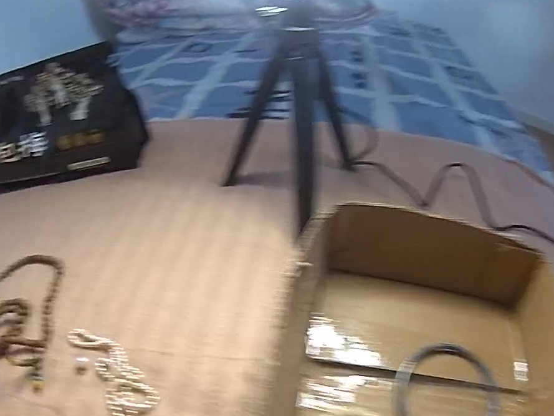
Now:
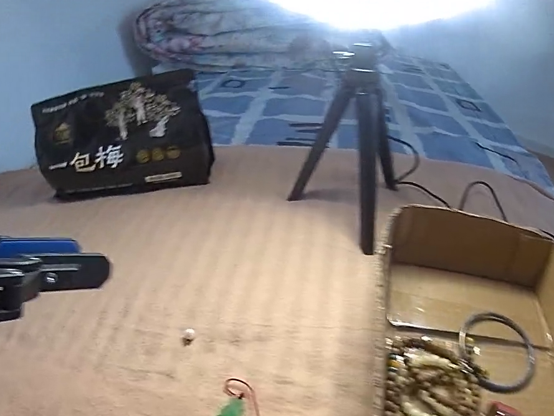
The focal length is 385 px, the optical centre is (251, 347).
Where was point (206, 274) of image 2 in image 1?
[111, 285]
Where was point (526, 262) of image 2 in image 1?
[503, 276]
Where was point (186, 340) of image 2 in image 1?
[79, 369]
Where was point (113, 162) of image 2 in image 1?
[37, 150]
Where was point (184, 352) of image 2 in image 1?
[76, 383]
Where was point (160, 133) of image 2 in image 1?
[81, 115]
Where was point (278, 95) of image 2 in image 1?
[242, 59]
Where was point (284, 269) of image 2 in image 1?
[197, 279]
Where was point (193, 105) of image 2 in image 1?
[115, 82]
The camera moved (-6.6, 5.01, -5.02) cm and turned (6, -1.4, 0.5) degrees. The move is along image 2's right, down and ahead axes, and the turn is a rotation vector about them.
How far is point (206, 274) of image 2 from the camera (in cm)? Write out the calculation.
In image 1: (111, 285)
Lens distortion: too large to triangulate
Estimated depth ≈ 35.5 cm
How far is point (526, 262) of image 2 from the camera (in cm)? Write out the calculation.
In image 1: (503, 276)
Lens distortion: too large to triangulate
Estimated depth ≈ 28.3 cm
